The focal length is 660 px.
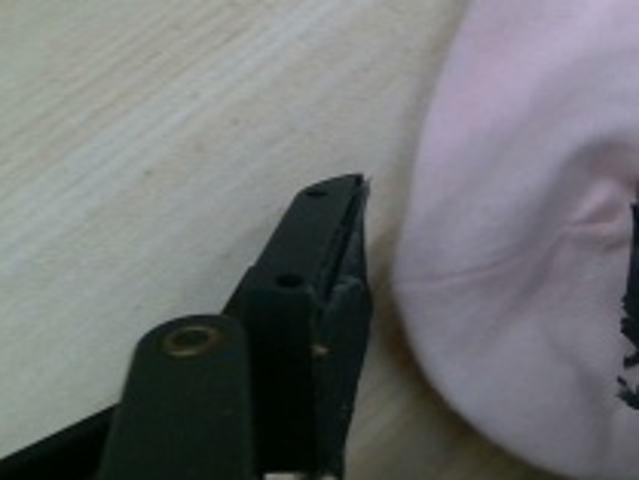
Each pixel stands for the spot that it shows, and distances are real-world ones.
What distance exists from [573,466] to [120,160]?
0.090 m

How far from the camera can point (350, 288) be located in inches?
3.17

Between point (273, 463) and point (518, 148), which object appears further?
point (518, 148)

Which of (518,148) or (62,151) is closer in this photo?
(518,148)

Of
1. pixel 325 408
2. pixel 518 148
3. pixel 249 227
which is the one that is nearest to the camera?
pixel 325 408

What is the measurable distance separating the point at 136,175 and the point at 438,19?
0.205 ft

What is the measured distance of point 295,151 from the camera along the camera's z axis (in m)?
0.121

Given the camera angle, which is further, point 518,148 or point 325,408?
point 518,148

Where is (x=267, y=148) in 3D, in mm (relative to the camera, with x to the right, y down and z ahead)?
(-9, -17, 121)

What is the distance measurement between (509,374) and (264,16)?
8.1cm

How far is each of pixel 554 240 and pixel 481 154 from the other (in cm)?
1.6

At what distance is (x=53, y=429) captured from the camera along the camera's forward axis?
115mm

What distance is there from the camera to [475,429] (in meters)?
0.094

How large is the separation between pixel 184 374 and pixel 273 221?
5.6 cm

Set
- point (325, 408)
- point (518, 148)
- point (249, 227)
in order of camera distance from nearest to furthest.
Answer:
point (325, 408), point (518, 148), point (249, 227)

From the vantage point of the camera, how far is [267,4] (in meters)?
0.128

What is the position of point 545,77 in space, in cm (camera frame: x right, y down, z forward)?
(3.5, -2.5, 9.6)

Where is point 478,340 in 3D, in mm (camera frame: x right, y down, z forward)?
(22, 14, 89)

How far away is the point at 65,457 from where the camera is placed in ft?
0.220

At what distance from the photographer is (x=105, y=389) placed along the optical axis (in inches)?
4.55

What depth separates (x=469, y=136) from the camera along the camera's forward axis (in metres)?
0.096

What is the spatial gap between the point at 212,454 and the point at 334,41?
8.8 cm

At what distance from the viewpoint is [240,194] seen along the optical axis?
0.394 feet
